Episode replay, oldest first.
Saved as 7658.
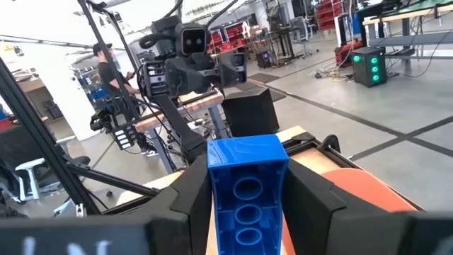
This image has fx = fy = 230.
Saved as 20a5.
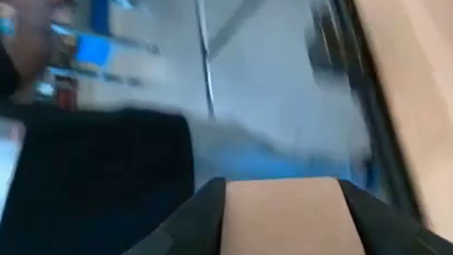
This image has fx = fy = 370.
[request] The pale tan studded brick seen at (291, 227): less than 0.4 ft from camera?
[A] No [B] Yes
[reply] B
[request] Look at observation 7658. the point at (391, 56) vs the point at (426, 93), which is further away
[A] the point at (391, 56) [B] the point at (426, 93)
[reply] A
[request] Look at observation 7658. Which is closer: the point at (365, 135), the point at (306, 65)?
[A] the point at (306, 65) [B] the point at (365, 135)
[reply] B
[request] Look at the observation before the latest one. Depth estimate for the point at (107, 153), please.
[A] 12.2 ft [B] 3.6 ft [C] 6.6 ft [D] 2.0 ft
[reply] A
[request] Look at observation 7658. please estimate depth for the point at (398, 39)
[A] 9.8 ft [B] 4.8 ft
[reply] A
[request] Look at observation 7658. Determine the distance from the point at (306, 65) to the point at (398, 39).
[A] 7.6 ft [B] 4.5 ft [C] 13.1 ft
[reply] A
